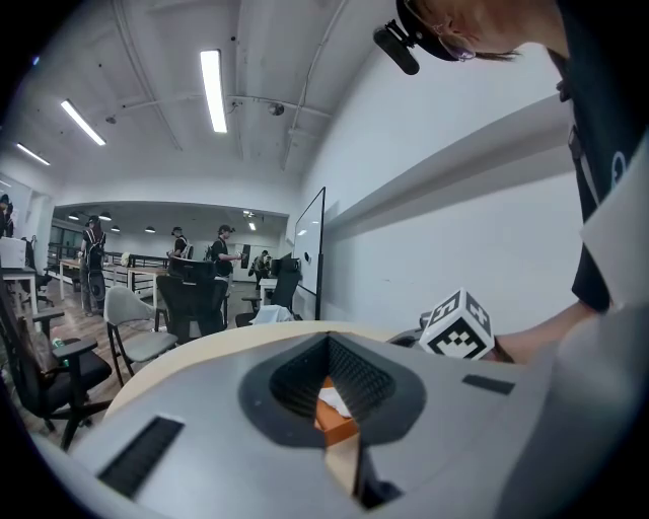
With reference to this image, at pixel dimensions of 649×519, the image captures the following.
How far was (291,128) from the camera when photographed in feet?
5.908

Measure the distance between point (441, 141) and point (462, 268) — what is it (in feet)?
1.654

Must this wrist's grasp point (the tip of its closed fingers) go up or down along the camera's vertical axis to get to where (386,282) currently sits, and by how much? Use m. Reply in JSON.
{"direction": "down", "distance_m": 0.090}

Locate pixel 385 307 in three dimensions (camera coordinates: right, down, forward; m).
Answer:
(0.369, 0.299, 0.881)

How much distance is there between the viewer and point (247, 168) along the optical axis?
9.092 feet

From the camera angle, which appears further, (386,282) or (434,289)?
(386,282)

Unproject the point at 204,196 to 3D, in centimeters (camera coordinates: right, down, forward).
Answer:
(-241.6, -125.7, 244.4)

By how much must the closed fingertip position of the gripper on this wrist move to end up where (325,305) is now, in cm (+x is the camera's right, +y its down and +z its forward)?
(-1.8, 50.0, 165.7)

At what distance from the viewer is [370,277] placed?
3.454ft

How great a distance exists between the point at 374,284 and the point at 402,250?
1.009 ft

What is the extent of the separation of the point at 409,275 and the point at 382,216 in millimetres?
442

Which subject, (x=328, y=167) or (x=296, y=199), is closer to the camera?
(x=328, y=167)

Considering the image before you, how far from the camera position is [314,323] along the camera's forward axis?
0.767 metres

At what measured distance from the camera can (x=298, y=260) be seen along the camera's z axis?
1800 mm

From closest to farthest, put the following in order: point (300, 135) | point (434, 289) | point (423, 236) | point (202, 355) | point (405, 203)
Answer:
point (202, 355)
point (434, 289)
point (423, 236)
point (405, 203)
point (300, 135)

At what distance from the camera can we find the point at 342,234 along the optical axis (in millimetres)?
1512

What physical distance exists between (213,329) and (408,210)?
167.8cm

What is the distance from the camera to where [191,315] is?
898 millimetres

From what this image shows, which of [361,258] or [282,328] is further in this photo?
[361,258]

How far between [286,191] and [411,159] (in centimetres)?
301.3

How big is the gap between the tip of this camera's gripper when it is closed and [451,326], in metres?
0.123

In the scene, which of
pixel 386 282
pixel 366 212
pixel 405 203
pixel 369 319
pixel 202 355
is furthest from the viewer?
pixel 366 212

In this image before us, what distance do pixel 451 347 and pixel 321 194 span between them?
4.377 ft

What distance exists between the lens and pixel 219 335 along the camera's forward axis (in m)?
0.489

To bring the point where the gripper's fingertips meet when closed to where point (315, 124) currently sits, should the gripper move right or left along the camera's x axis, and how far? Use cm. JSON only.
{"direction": "left", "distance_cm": 15.4}

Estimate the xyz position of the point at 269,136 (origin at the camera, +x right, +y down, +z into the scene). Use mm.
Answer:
(-992, -2160, 2166)

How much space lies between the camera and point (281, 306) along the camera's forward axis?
5.111 ft
